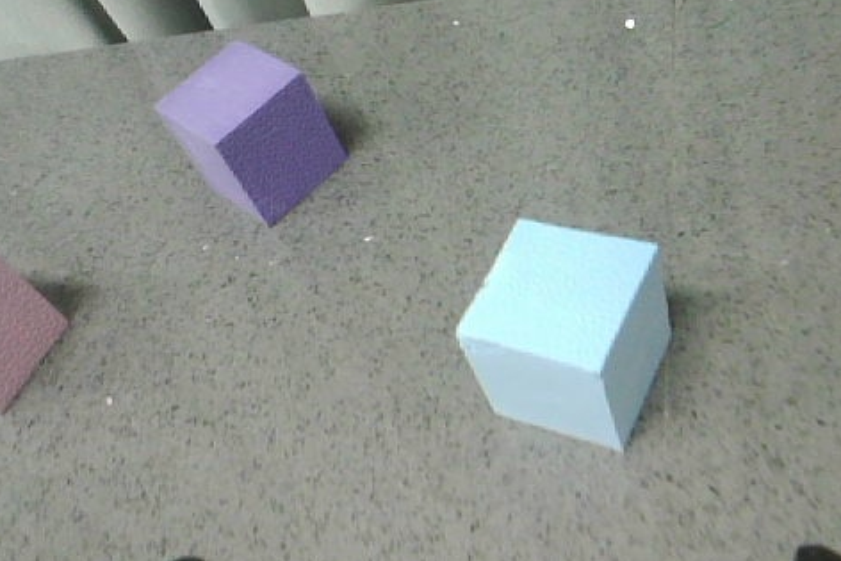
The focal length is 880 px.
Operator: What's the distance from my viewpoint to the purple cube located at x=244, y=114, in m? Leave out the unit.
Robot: 0.434
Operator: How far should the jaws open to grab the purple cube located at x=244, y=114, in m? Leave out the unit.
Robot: 0.075
